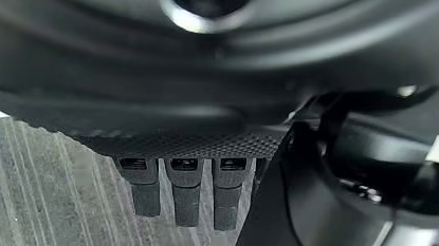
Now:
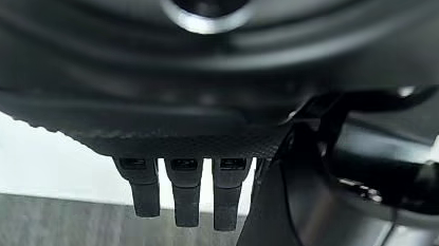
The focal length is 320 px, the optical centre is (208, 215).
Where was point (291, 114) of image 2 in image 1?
on the gripper
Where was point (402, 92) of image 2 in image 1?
on the gripper
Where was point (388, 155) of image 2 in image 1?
on the gripper
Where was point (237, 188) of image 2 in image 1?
on the gripper
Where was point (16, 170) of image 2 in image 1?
out of view
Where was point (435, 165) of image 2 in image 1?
on the gripper
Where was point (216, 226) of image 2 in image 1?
on the gripper
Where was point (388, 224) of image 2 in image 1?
on the gripper
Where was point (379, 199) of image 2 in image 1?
on the gripper
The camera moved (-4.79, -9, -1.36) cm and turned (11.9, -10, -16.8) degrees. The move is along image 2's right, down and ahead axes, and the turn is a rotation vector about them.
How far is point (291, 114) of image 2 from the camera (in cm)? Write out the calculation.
Match in image 1: it moves with the camera, so can't triangulate
Depth by eye ≈ 6.2 cm
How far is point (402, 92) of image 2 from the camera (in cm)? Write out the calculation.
Match in image 1: it moves with the camera, so can't triangulate
Depth by eye ≈ 5.7 cm
